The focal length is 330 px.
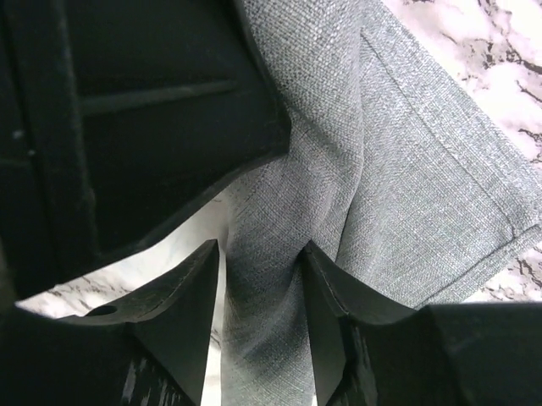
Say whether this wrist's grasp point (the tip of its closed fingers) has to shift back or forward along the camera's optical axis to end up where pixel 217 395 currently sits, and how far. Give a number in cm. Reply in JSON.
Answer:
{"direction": "forward", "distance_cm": 4.8}

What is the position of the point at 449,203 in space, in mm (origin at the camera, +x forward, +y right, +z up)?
(146, 78, 1)

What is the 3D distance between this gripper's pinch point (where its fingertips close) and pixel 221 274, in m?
0.028

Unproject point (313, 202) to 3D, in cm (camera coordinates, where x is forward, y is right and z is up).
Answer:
(12.7, 1.5, 0.1)

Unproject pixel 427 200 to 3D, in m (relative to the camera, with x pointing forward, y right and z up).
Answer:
(0.147, 0.068, 0.002)

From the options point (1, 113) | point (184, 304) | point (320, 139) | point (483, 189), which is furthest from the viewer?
point (483, 189)

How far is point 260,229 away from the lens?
0.130 m

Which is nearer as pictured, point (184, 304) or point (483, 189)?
point (184, 304)

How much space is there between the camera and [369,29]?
12.4 cm

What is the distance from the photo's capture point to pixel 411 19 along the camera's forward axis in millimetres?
122

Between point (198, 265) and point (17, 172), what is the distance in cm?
8.1

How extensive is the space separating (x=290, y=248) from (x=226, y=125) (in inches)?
2.60

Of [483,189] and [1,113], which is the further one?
[483,189]

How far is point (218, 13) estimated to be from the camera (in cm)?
6.7

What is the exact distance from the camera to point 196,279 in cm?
10.0

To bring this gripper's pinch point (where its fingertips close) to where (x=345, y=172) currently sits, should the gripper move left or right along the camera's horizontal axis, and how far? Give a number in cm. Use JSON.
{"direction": "right", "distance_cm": 3.4}

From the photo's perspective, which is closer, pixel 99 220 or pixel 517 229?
pixel 99 220

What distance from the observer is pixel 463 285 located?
0.527 ft

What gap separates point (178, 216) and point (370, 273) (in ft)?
0.386

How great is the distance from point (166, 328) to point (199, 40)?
0.060 metres

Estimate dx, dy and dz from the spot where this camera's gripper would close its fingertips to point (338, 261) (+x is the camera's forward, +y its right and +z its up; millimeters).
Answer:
(5, 36, -7)

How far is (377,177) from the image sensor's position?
0.143 metres

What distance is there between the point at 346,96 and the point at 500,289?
0.413 feet

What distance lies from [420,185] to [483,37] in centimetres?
6.0

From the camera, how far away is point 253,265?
134 millimetres

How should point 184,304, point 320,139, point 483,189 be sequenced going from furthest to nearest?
1. point 483,189
2. point 320,139
3. point 184,304

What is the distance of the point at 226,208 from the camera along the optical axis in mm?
154
